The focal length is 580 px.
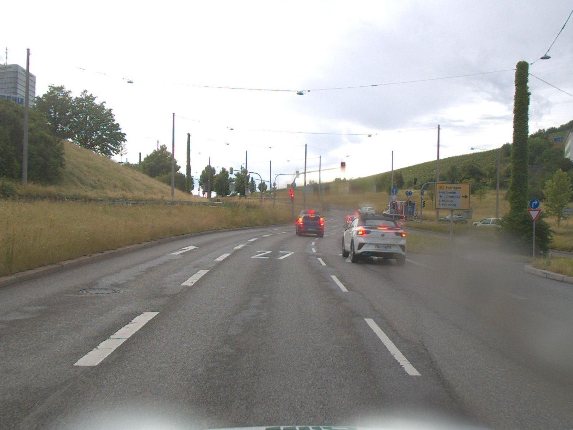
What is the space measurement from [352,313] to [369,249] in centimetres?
940

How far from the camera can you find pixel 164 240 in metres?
25.4

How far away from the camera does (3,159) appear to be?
44.8 metres

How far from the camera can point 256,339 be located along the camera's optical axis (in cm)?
697

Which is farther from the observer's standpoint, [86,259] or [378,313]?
[86,259]

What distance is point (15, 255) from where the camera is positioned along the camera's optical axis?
39.5ft

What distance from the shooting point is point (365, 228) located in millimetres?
18525

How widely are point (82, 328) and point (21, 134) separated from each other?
4414 cm

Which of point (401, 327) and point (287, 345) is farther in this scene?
point (401, 327)

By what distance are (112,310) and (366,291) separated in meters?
5.22

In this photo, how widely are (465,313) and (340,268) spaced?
7.26 meters

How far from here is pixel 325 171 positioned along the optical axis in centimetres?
6336

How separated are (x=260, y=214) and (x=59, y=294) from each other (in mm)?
43361

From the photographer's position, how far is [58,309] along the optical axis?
8.67 meters

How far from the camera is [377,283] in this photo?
13.4 metres

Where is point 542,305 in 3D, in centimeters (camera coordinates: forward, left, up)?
(1072, -472, -159)

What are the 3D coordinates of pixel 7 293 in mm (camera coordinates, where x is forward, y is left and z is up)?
(10081, 4878, -1304)

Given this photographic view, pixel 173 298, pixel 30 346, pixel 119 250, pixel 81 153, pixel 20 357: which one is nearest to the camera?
pixel 20 357

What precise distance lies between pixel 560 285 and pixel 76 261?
12.4 metres

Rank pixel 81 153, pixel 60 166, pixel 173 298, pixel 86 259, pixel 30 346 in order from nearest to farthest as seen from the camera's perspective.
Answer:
1. pixel 30 346
2. pixel 173 298
3. pixel 86 259
4. pixel 60 166
5. pixel 81 153

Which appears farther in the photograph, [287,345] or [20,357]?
[287,345]

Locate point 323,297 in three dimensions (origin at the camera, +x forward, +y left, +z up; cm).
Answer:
(1060, -68, -144)

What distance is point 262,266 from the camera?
53.6 ft
